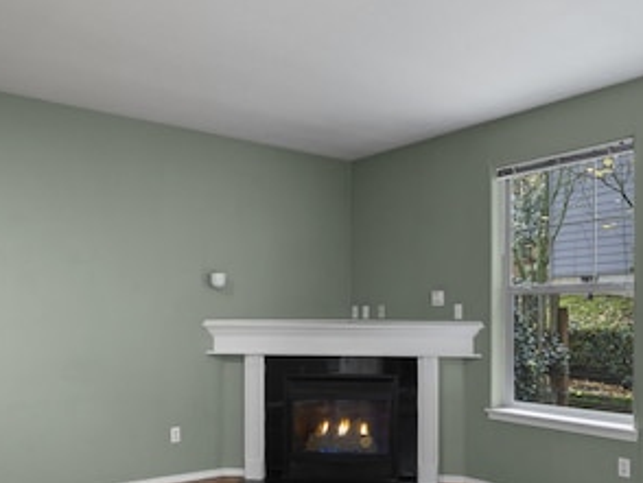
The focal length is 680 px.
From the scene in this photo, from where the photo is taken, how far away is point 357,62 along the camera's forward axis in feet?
12.0

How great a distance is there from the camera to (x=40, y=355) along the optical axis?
13.5ft

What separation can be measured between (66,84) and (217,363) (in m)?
2.07

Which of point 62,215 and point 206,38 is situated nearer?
point 206,38

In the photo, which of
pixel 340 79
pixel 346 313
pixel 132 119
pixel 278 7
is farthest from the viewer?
pixel 346 313

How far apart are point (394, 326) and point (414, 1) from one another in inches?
88.0

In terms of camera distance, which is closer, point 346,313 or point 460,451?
point 460,451

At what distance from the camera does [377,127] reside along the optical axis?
484cm

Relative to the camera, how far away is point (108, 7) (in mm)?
3029

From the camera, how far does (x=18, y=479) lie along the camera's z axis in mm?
3939

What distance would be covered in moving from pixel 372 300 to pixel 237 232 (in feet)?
4.05

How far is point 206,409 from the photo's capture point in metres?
4.75

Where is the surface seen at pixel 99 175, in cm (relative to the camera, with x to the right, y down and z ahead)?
(-144, -41, 447)

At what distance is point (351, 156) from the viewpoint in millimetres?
5652

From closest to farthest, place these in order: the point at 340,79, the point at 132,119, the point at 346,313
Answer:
the point at 340,79, the point at 132,119, the point at 346,313

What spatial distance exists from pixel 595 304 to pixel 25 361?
348 centimetres

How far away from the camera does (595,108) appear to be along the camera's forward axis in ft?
13.4

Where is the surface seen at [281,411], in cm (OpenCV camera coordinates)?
(-28, 119, 461)

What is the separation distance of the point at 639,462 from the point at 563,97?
85.3 inches

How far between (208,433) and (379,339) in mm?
1397

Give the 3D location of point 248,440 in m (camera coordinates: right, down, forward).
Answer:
(-0.51, 1.39, 4.60)

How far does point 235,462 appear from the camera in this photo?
15.6ft

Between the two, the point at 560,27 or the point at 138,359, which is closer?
the point at 560,27
